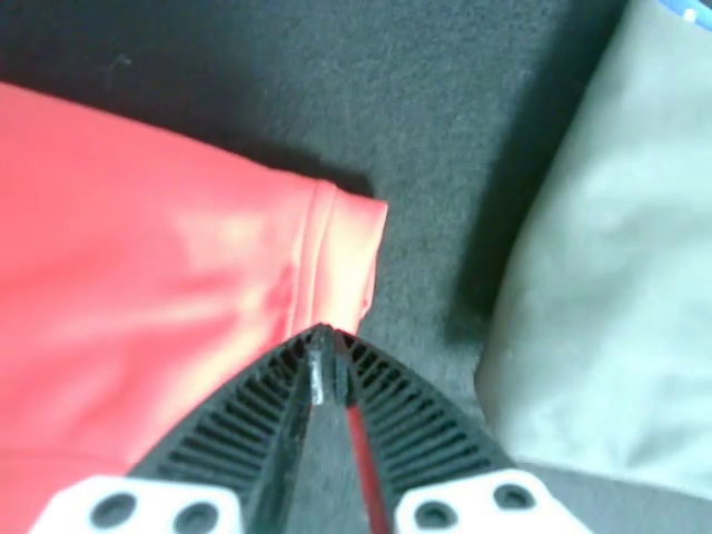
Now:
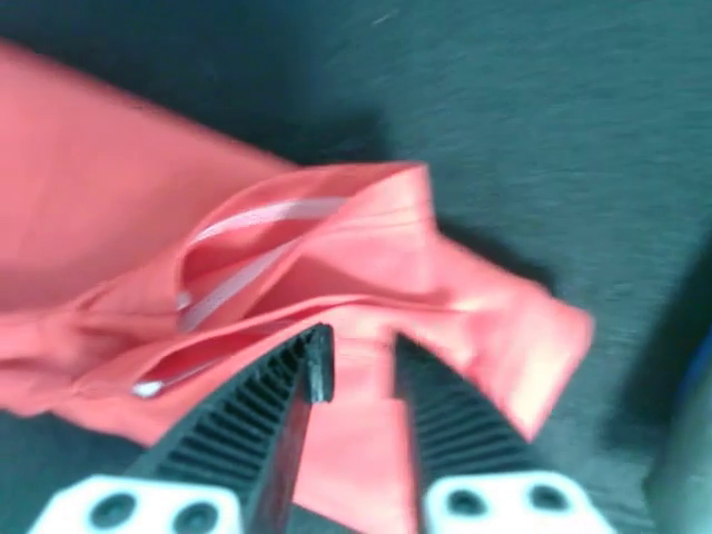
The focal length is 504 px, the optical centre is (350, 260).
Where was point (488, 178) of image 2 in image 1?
[279, 80]
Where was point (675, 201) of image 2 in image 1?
[474, 80]
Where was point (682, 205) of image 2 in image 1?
[481, 82]
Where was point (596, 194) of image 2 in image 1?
[392, 82]
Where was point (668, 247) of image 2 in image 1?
[474, 129]
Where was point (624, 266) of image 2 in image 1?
[432, 155]
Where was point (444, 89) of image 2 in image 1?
out of view
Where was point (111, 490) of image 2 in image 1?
on the gripper
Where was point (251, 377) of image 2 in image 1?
on the gripper
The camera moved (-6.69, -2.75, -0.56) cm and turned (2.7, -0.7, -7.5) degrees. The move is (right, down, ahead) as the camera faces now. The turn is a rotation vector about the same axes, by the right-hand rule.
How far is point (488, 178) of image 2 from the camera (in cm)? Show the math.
Match in image 1: (279, 80)
Lens distortion: small
Corrected for the turn = (279, 80) rotated by (-2.7, 0.7, 7.5) degrees = (308, 99)
Parallax in x = 308 − 488 = -180 px
Pixels from centre = 308 − 350 = -42 px
Depth = (focal length × move right − pixels from centre × move ahead) ÷ parallax = (504 × (-6.69) − (-42) × (-0.56)) ÷ (-180) = (-3371.76 − 23.52) ÷ (-180) = -3395.28 ÷ (-180) = 18.9 cm
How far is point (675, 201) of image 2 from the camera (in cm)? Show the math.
Match in image 1: (474, 80)
Lens distortion: small
Corrected for the turn = (474, 80) rotated by (-2.7, 0.7, 7.5) degrees = (499, 124)
Parallax in x = 499 − 675 = -176 px
Pixels from centre = 499 − 350 = 149 px
Depth = (focal length × move right − pixels from centre × move ahead) ÷ parallax = (504 × (-6.69) − 149 × (-0.56)) ÷ (-176) = (-3371.76 − (-83.44)) ÷ (-176) = -3288.32 ÷ (-176) = 18.7 cm
